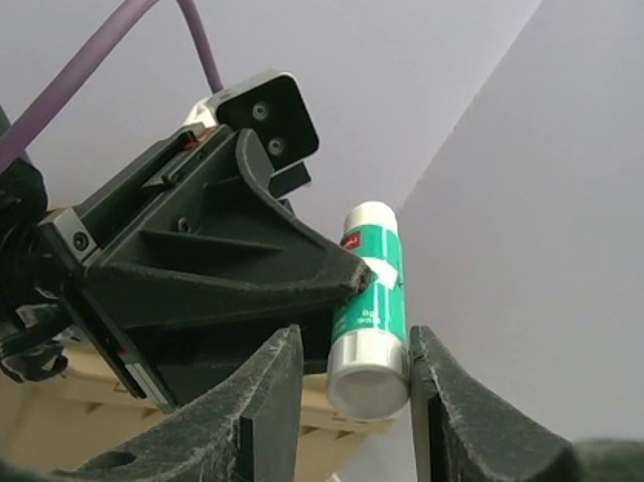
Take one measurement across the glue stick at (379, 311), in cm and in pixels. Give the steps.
Physical size ≈ 1.7 cm
Endpoints: (339, 311), (404, 311)
Apparent size = 404 - 339 = 65 px
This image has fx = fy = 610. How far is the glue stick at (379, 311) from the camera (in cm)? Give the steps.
Distance = focal length · physical size / apparent size = 610 · 1.7 / 65 = 16.0 cm
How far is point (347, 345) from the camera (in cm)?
14.5
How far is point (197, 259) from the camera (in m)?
0.189
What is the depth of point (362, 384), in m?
0.143
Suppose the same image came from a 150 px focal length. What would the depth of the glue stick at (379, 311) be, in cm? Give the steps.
Distance = focal length · physical size / apparent size = 150 · 1.7 / 65 = 3.9 cm
